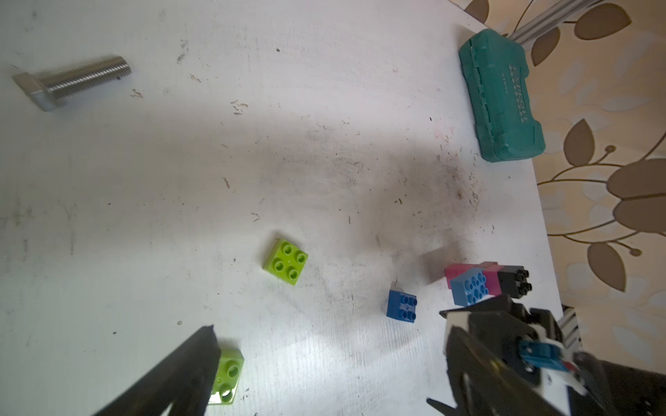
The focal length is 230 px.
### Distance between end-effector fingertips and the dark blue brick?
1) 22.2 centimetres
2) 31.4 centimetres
1)

